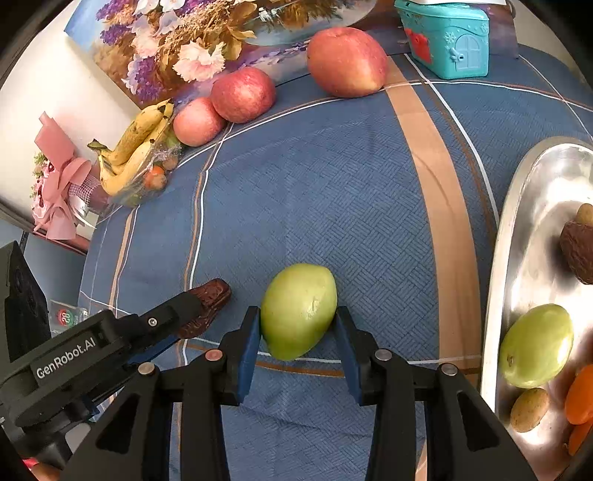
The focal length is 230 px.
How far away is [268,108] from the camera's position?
0.21m

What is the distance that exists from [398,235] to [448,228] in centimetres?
2.9

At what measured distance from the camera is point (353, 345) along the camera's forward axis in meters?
0.08

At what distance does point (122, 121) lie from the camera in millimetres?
329

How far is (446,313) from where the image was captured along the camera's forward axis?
3.69 inches

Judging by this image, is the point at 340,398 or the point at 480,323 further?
the point at 340,398

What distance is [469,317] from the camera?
0.285ft

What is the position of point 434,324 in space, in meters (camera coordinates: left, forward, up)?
(-0.070, 0.095, -0.036)

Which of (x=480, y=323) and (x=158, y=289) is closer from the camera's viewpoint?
(x=480, y=323)

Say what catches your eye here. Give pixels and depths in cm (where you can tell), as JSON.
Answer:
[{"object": "steel tray", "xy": [519, 222]}, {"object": "green fruit", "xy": [298, 310], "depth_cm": 10.3}]

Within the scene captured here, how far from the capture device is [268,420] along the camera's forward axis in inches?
4.63

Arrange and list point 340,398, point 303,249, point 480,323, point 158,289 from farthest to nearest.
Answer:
point 158,289
point 303,249
point 340,398
point 480,323

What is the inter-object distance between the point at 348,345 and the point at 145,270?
254 millimetres

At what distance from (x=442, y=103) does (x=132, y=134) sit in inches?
14.18

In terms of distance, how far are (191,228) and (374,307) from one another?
18.1cm

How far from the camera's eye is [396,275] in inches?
4.38

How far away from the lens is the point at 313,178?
0.15 metres

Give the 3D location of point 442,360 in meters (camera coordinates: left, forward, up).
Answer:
(-0.074, 0.088, -0.053)
